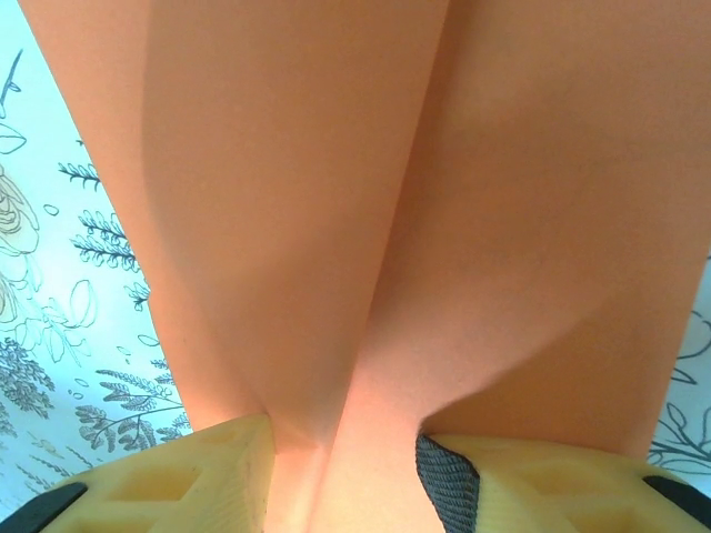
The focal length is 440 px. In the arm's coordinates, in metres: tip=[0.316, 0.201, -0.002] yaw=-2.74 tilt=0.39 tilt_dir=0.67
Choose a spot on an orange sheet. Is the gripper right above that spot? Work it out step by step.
Orange sheet: at (406, 215)
Going straight down, the gripper lands at: (364, 431)
Gap right in the picture: about 0.007 m
Gap up in the picture: about 0.052 m
Picture right, in the arm's axes = (cos(yaw), sin(yaw)) = (cos(-2.74), sin(-2.74)) = (-0.920, -0.391)
Picture up, in the arm's axes = (-sin(yaw), cos(yaw)) = (0.391, -0.920)
Move = gap right * picture right + gap up * picture up = 0.007 * (-0.920, -0.391) + 0.052 * (0.391, -0.920) = (0.014, -0.051) m
Goal = tip + move = (0.316, 0.201) + (0.014, -0.051) = (0.330, 0.150) m
Distance to move = sqrt(0.014^2 + (-0.051)^2) = 0.053 m
Lined up (within 0.02 m)? 0.053 >= 0.02, so no
